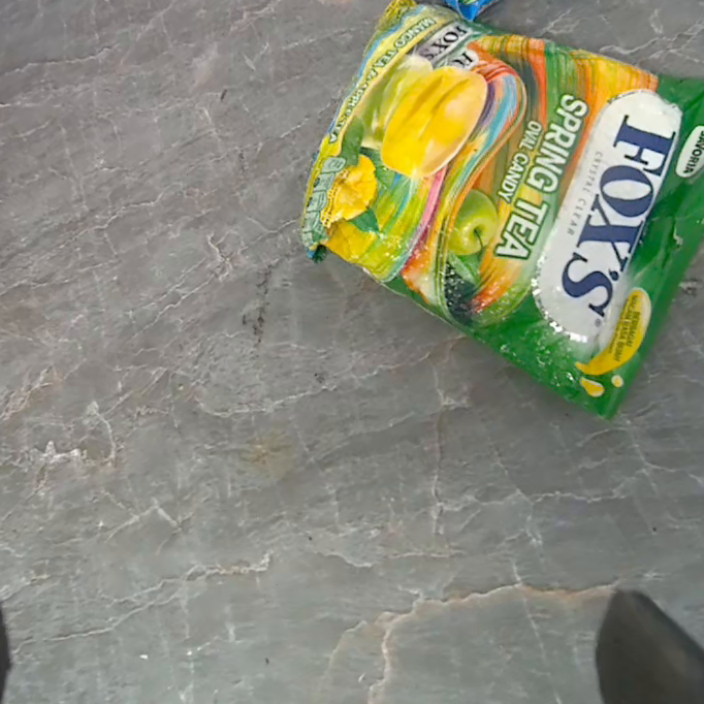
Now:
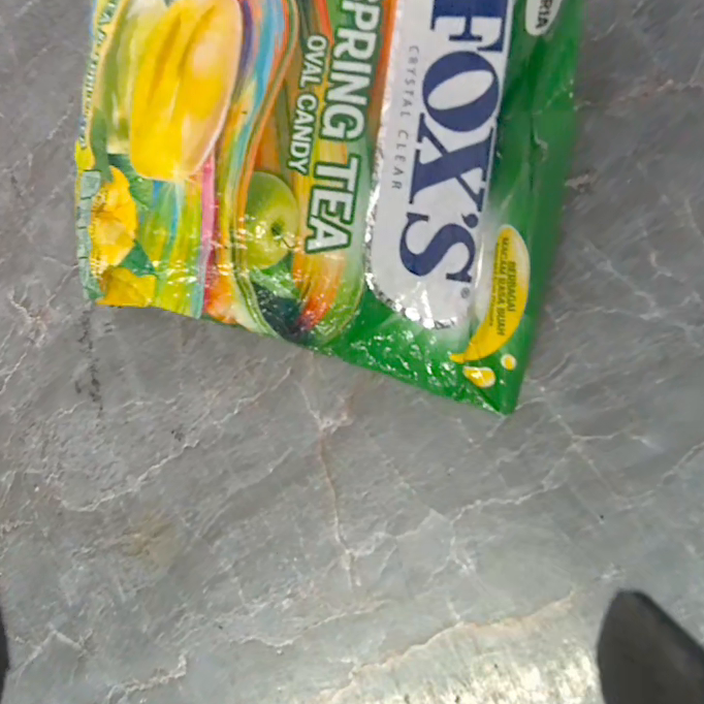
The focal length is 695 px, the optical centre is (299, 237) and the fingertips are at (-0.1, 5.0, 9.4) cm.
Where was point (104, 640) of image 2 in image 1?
[201, 524]
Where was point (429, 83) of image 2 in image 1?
[606, 177]
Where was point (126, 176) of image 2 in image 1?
[373, 163]
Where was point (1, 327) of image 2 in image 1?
[192, 257]
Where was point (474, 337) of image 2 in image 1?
[595, 357]
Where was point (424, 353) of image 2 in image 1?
[556, 356]
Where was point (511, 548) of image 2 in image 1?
[576, 535]
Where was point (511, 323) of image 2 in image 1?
[626, 354]
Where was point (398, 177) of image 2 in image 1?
[572, 227]
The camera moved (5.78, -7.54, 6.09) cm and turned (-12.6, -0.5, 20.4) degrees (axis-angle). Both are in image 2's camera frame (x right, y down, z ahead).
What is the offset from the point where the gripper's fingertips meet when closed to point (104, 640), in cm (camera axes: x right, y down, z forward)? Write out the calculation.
Same point in image 1: (201, 524)
Lens distortion: small
Without the rotation = (201, 524) rotated by (12.6, 0.5, -20.4) degrees = (287, 374)
Parallax in y = 374 - 640 = -266 px
Pixels from centre = 374 - 237 = 137 px
Depth = (focal length * move down - pixels from centre * move ahead) / parallax = (695 * (-7.54) - 137 * 6.09) / (-266) = (-5240.3 - 834.33) / (-266) = -6074.63 / (-266) = 22.8 cm
Right of the camera ~ -6.4 cm
Down from the camera ~ 12.4 cm
From the fingertips = (right, down, depth) - fingertips = (-6.4, 12.4, 22.8) - (-0.1, 5.0, 9.4) = (-6.3, 7.4, 13.4) cm
Is that point where the fingertips would close? no
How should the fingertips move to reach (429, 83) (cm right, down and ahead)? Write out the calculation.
Same point in image 1: (606, 177)
Lens distortion: small
Without the rotation = (606, 177) rotated by (12.6, 0.5, -20.4) degrees = (562, -94)
Parallax in y = -94 - 83 = -177 px
Pixels from centre = -94 - 237 = -331 px
Depth = (focal length * move down - pixels from centre * move ahead) / parallax = (695 * (-7.54) - (-331) * 6.09) / (-177) = (-5240.3 - (-2015.79)) / (-177) = -3224.51 / (-177) = 18.2 cm
Right of the camera ~ 3.4 cm
Down from the camera ~ -3.8 cm
From the fingertips = (right, down, depth) - fingertips = (3.4, -3.8, 18.2) - (-0.1, 5.0, 9.4) = (3.5, -8.8, 8.8) cm
Is that point where the fingertips would close? no
